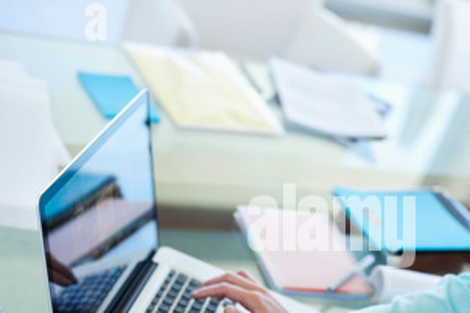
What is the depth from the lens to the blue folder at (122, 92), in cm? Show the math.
Edges: (77, 73), (159, 121)
Actual size across the view ≈ 21.6 cm
Size in the image = √((159 − 77)² + (121 − 73)²) = 95 px
Focal length ≈ 700 px
Depth = focal length × actual size / size in the image = 700 × 21.6 / 95 = 159.2 cm
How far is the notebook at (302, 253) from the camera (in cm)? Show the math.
Edges: (237, 208), (371, 294)
Actual size across the view ≈ 29.3 cm
Size in the image = √((371 − 237)² + (294 − 208)²) = 159 px
Depth = focal length × actual size / size in the image = 700 × 29.3 / 159 = 129.0 cm
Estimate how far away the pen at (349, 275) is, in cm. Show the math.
Edges: (330, 292), (374, 256)
Actual size across the view ≈ 10.3 cm
Size in the image = √((374 − 330)² + (292 − 256)²) = 57 px
Depth = focal length × actual size / size in the image = 700 × 10.3 / 57 = 126.5 cm
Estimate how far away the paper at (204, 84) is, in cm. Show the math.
Edges: (123, 45), (283, 133)
Actual size across the view ≈ 45.1 cm
Size in the image = √((283 − 123)² + (133 − 45)²) = 183 px
Depth = focal length × actual size / size in the image = 700 × 45.1 / 183 = 172.5 cm
